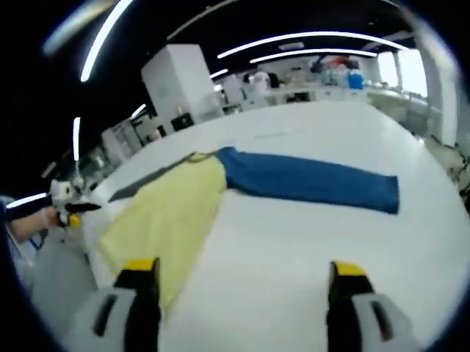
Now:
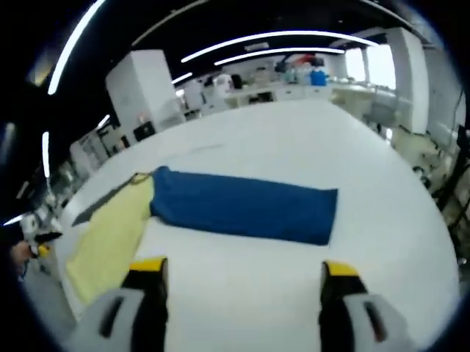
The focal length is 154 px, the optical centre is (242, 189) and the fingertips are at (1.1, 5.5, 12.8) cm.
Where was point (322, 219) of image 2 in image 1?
[389, 197]
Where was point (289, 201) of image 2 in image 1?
[363, 181]
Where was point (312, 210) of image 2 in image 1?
[379, 191]
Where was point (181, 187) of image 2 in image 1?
[255, 164]
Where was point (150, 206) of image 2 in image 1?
[226, 179]
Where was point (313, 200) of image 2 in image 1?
[379, 183]
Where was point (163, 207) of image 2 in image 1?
[243, 180]
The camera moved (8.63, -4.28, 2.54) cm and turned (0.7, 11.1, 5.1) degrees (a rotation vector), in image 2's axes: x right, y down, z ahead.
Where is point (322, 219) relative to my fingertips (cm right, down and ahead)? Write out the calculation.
In image 1: (389, 197)
Lens distortion: too large to triangulate
Depth ≈ 16.1 cm
Right of the camera ≈ 9.4 cm
Down from the camera ≈ 3.6 cm
Offset = (right, down, depth) − fingertips = (9.4, 3.6, 16.1) − (1.1, 5.5, 12.8) = (8.3, -1.9, 3.3) cm
Between the fingers? no
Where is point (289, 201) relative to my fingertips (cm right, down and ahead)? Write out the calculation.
In image 1: (363, 181)
Lens distortion: too large to triangulate
Depth ≈ 19.8 cm
Right of the camera ≈ 6.3 cm
Down from the camera ≈ 1.6 cm
Offset = (right, down, depth) − fingertips = (6.3, 1.6, 19.8) − (1.1, 5.5, 12.8) = (5.2, -3.9, 7.0) cm
Between the fingers? no
